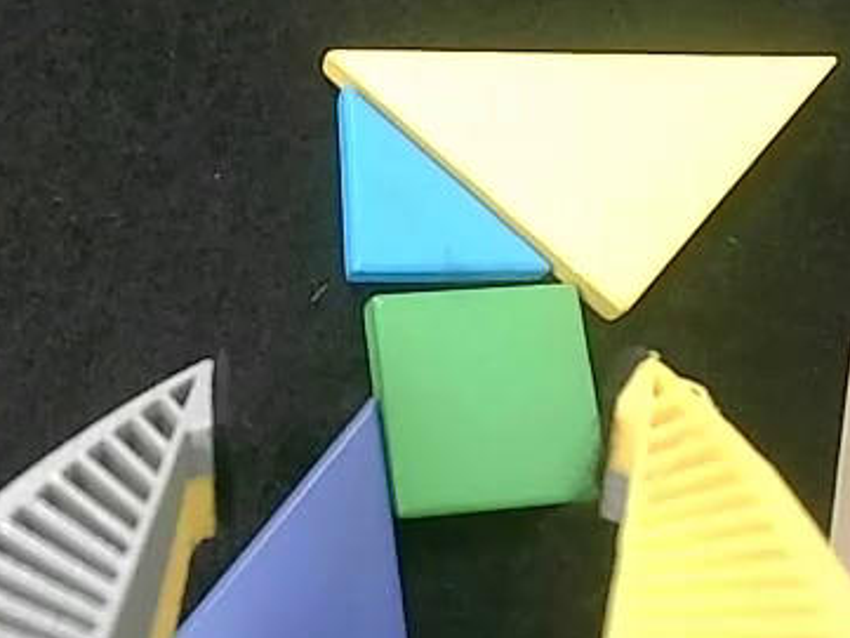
Camera's view: is rightward or leftward the way to push the green square so it ends up touching the violet-blue triangle at 290,620? Format: JSON
Answer:
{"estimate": "leftward"}
Reading the image from its left edge, does the violet-blue triangle at 290,620 come later than the green square? Format: JSON
Answer:
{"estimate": "no"}
Suppose the picture is drawn on a screen starting at its top row. Which shows up first, the green square or the light blue triangle at 415,208? Format: JSON
Answer:
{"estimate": "the light blue triangle"}
Which has less clearance from the photo's bottom edge, the light blue triangle at 415,208 or the violet-blue triangle at 290,620? Format: JSON
Answer:
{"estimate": "the violet-blue triangle"}
